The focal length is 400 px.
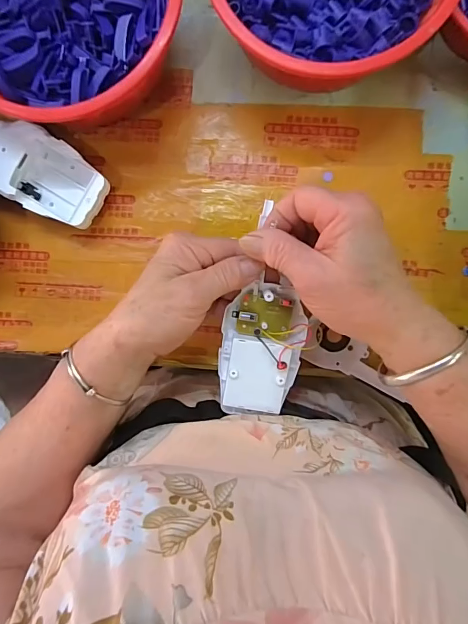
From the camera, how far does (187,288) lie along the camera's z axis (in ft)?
0.867

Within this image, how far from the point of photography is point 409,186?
0.352 metres

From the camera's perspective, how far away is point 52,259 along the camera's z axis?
0.359m

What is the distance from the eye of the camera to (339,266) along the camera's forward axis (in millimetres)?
242

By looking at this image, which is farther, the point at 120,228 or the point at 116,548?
the point at 120,228

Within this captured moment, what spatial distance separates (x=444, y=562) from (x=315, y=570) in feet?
0.208

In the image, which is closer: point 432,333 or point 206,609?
point 206,609

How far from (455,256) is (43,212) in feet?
1.162

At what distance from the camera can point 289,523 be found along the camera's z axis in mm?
217

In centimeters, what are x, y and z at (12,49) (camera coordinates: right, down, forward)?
(-16.8, -19.7, 30.0)

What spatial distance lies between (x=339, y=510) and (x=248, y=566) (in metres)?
0.057

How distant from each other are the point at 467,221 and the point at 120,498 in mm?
348

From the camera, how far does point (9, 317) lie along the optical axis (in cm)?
35.8

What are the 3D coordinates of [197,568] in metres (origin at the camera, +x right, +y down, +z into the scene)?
(-0.018, 0.126, 0.192)

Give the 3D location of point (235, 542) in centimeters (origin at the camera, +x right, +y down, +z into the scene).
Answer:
(0.1, 12.1, 20.6)

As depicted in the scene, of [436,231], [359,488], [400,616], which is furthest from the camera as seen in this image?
[436,231]

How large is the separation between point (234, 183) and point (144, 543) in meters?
0.282

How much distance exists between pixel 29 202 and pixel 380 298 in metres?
0.288

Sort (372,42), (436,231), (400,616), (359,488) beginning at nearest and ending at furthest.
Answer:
(400,616) < (359,488) < (372,42) < (436,231)

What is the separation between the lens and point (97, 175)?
0.326m

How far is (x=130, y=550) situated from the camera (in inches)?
7.79

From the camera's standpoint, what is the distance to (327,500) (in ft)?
0.730

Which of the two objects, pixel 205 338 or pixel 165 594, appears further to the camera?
pixel 205 338
